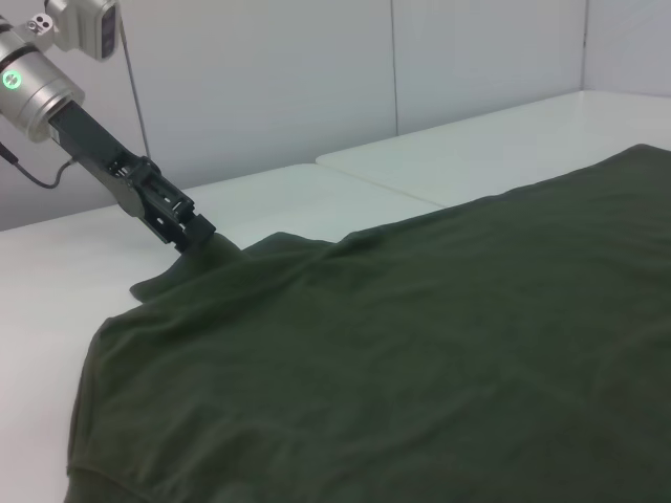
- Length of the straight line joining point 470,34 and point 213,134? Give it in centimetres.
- ~46.3 centimetres
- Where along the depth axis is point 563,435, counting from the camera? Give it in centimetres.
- ~33.3 centimetres
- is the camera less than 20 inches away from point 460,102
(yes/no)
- no
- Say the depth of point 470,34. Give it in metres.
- ~1.049 metres
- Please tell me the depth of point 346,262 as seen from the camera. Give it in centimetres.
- ~54.3 centimetres
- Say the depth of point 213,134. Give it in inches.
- ~35.2 inches
